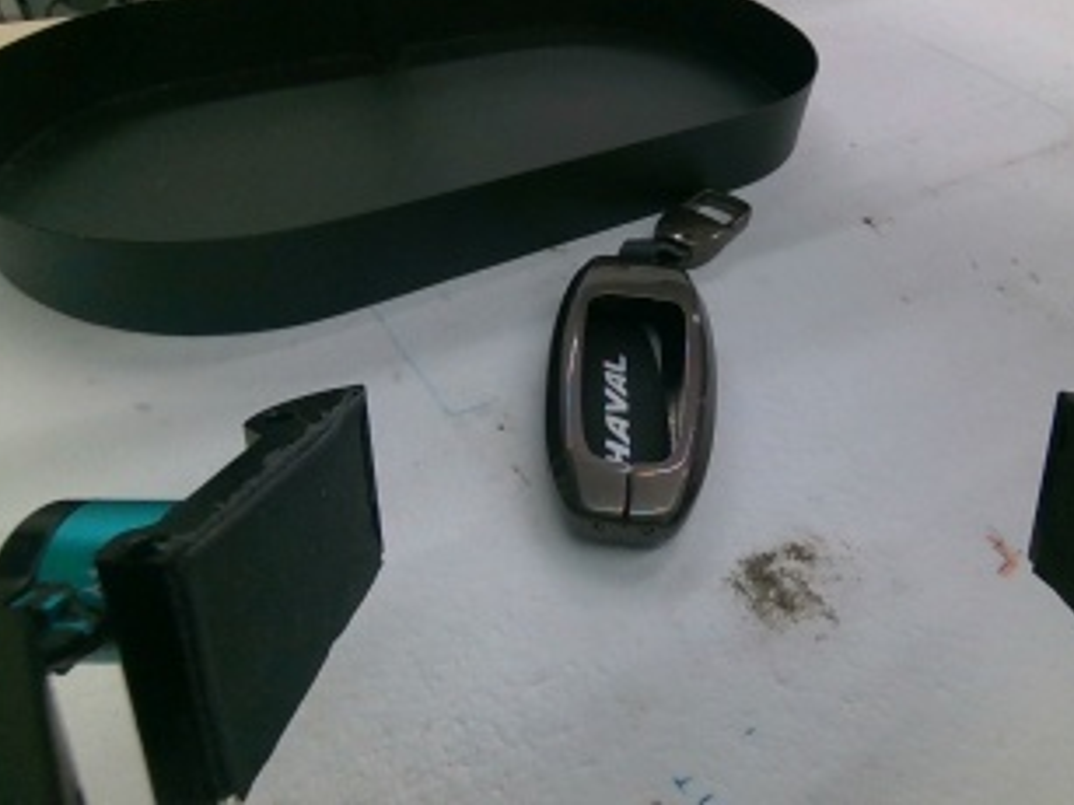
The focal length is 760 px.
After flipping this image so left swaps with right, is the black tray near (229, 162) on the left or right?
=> right
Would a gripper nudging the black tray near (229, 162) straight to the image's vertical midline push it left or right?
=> right
